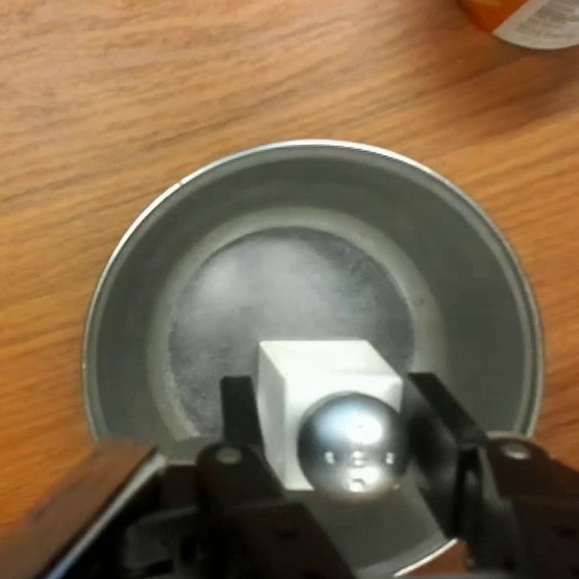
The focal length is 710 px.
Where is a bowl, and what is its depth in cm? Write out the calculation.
Location: (120, 384)
Edge pixels: (92, 300), (527, 283)
Apparent span = √((527 − 92)² + (300 − 283)²) = 435 px
True span ≈ 11.0 cm
Depth = focal length × true span ÷ apparent span = 710 × 11.0 ÷ 435 = 18.0 cm
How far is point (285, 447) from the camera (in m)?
0.165
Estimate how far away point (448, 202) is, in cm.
17.6
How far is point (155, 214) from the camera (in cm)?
17.9
